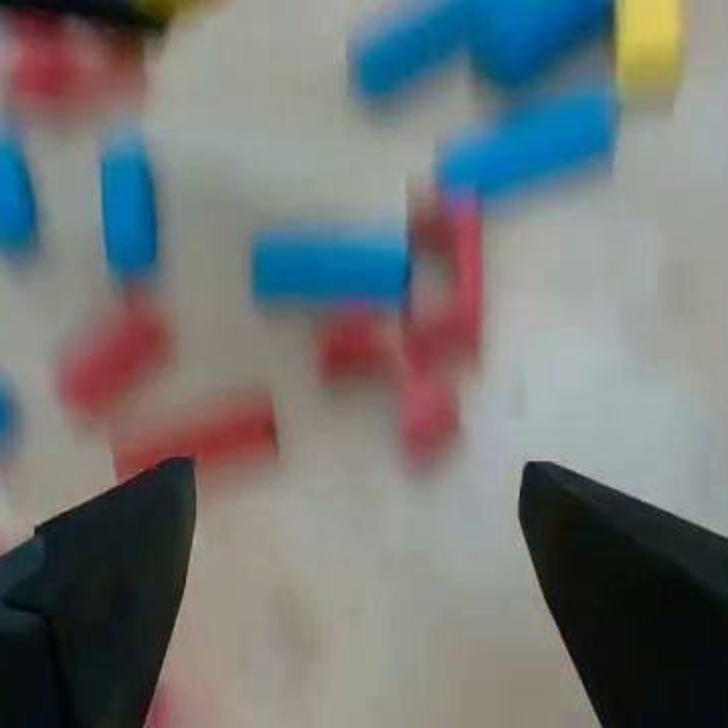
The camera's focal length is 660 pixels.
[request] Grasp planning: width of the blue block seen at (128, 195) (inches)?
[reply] It measures about 1.2 in.
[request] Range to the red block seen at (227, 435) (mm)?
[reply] Somewhere near 294 mm.
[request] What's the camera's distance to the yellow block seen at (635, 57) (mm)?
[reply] Its depth is about 284 mm.
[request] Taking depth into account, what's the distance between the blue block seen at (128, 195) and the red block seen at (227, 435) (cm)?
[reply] They're about 15.6 cm apart.
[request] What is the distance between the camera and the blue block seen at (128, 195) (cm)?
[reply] Looks like 36.1 cm.
